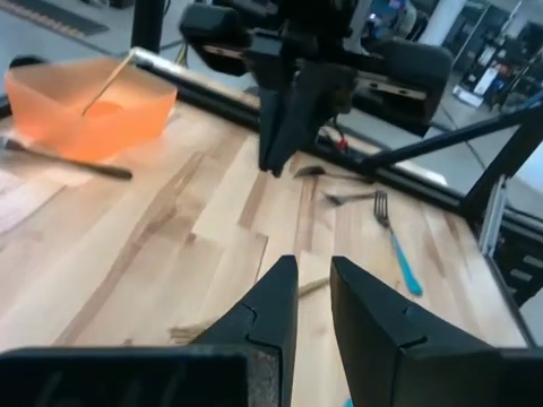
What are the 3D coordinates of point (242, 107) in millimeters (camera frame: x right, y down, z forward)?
(-55, -184, 709)

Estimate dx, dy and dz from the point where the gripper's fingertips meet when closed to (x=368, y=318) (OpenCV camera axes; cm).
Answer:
(0.6, 0.3, -3.7)

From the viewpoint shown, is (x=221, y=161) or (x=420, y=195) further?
(x=420, y=195)

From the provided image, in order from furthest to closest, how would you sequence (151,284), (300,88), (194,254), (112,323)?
(194,254) > (151,284) > (112,323) > (300,88)

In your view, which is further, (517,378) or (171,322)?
(171,322)

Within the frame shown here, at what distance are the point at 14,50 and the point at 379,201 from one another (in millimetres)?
2765

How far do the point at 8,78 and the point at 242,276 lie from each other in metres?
0.34

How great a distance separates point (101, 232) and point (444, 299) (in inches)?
16.71

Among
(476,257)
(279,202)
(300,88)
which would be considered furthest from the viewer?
(476,257)

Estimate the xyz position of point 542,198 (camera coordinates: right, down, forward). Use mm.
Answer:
(2833, -54, 3718)

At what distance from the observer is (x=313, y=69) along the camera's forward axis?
0.757 ft

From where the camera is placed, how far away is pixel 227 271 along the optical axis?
15.18 inches

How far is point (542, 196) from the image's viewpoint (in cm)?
378.8

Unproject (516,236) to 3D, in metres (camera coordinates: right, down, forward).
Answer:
(0.482, 0.066, 0.702)

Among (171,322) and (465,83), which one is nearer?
(171,322)

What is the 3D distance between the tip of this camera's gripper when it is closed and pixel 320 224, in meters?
0.41

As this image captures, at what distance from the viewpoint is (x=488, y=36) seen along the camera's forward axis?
15.024 ft

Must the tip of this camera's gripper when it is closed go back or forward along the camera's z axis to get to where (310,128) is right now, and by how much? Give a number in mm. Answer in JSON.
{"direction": "forward", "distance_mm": 149}

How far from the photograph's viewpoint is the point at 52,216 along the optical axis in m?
0.36

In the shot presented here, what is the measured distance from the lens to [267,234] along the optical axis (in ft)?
1.50

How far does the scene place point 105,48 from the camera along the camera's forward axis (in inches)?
115.44

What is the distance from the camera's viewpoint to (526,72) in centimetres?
453.5

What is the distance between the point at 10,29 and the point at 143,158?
294.6 cm

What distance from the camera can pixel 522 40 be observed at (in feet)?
14.53

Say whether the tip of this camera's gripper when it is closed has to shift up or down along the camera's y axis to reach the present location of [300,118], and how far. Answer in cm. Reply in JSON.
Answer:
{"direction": "up", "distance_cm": 7.6}

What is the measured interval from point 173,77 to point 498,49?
524.1cm

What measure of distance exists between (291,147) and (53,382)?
22.2 centimetres
